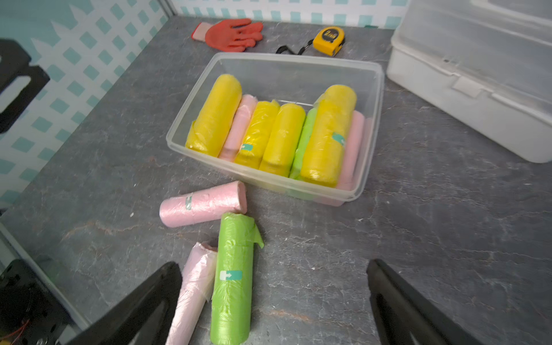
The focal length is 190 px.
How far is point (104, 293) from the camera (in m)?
0.324
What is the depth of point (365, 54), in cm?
41.7
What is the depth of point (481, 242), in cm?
24.7
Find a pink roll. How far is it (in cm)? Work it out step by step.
Pixel: (200, 206)
Opposite edges: (200, 191), (207, 221)
Size in pixels = √((207 − 200)² + (221 − 191)²) = 31 px
Actual size ≈ 4.6 cm
Depth = focal length × actual size / size in pixels = 190 × 4.6 / 31 = 28.2 cm
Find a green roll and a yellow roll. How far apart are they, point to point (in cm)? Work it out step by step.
Green roll: pixel (231, 313), depth ≈ 23.5 cm
Yellow roll: pixel (210, 128), depth ≈ 30.0 cm
Offset in the image plane ≈ 22.7 cm
Depth offset = 30.0 − 23.5 = 6.5 cm
Total distance = √(offset in the image plane² + depth offset²) = √(22.7² + 6.5²) = 23.6 cm
